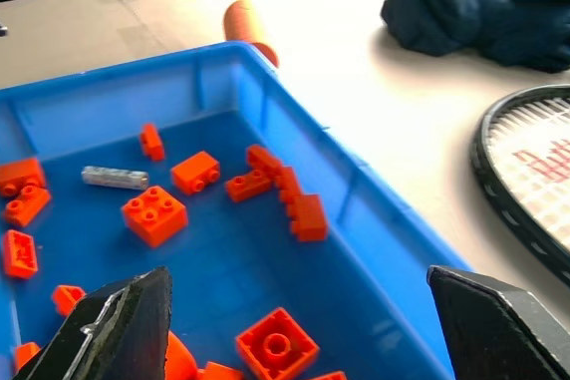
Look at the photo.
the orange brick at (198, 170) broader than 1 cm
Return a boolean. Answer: True
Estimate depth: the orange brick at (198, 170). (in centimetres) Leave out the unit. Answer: 28.8
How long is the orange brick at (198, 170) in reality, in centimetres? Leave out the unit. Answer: 3.6
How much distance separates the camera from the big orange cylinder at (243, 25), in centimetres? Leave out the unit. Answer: 37.2
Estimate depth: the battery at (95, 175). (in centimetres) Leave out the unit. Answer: 28.8
